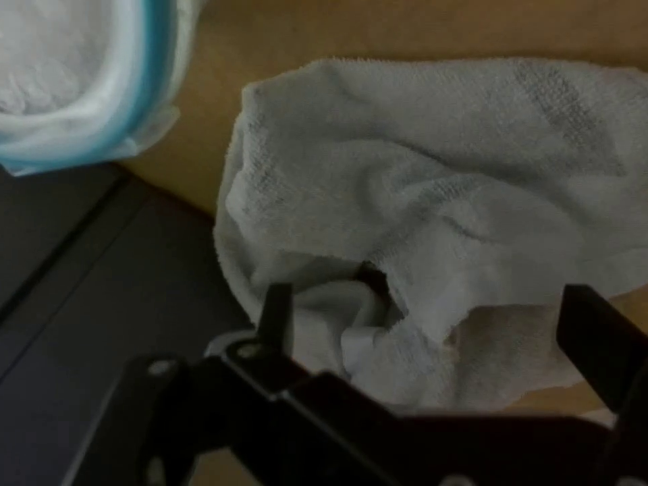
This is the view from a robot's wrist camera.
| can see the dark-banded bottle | no |
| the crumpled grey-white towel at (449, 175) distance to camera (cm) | 17.9 |
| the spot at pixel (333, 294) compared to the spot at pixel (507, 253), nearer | spot at pixel (507, 253) |
